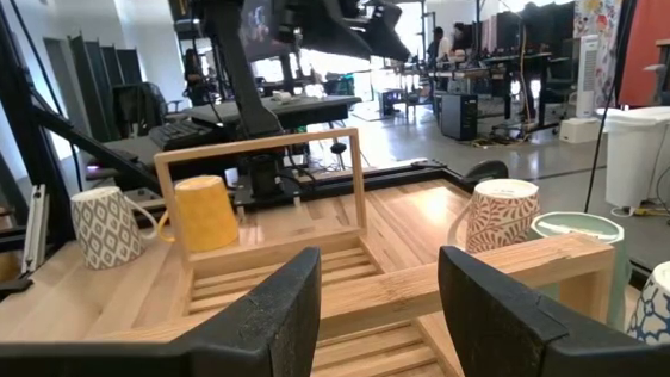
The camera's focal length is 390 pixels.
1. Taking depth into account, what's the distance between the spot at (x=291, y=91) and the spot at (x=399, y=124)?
4041mm
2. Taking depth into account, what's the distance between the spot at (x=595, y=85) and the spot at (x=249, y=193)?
4572mm
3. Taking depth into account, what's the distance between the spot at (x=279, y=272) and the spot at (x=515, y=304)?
49mm
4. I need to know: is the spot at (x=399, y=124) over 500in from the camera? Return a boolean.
False
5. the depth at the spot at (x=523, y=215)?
388mm
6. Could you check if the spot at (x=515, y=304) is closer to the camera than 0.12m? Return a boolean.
True
